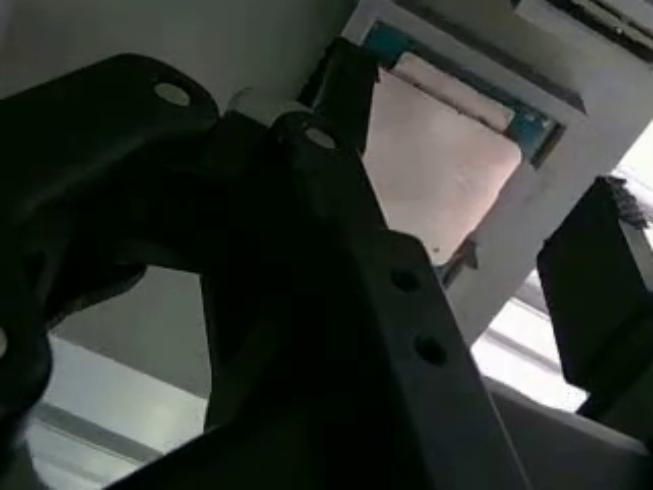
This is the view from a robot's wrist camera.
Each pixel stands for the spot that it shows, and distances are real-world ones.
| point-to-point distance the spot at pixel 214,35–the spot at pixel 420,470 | 14 centimeters |
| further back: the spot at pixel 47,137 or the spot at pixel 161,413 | The spot at pixel 161,413 |
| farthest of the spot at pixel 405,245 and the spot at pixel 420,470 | The spot at pixel 405,245 |
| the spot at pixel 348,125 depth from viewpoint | 12 centimeters |
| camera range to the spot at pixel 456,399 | 8 centimeters |
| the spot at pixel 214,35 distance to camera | 18 centimeters |
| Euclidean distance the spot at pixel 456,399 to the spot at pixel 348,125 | 6 centimeters |
